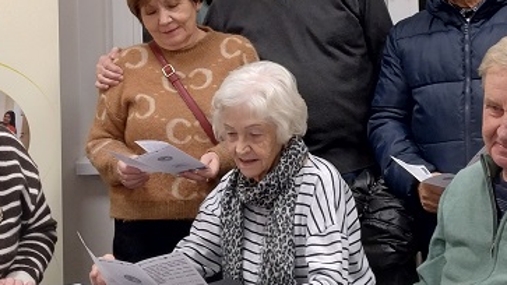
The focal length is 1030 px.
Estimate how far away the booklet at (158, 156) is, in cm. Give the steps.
Edge pixels: (123, 160), (205, 166)
Real size ≈ 18.8 cm
Apparent size = √((205 - 123)² + (166 - 160)²) = 82 px
Distance from the camera = focal length × real size / apparent size = 1030 × 18.8 / 82 = 236.1 cm
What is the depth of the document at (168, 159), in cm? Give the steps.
Edge pixels: (123, 160), (205, 166)
Real size ≈ 18.8 cm
Apparent size = √((205 - 123)² + (166 - 160)²) = 82 px
Distance from the camera = focal length × real size / apparent size = 1030 × 18.8 / 82 = 236.1 cm
